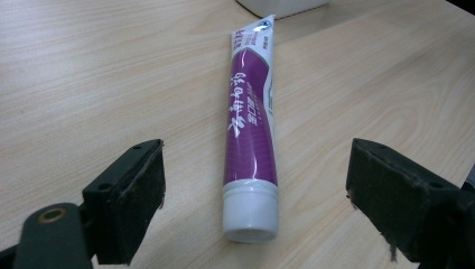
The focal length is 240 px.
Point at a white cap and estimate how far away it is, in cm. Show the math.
Pixel: (250, 194)
Edges: (250, 179), (250, 242)
Size in pixels = 242 - 179 = 63 px
Real size ≈ 3.1 cm
Distance = focal length × real size / size in pixels = 240 × 3.1 / 63 = 11.8 cm
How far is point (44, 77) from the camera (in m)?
0.16
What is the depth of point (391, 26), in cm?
34.0
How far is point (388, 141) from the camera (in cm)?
19.8
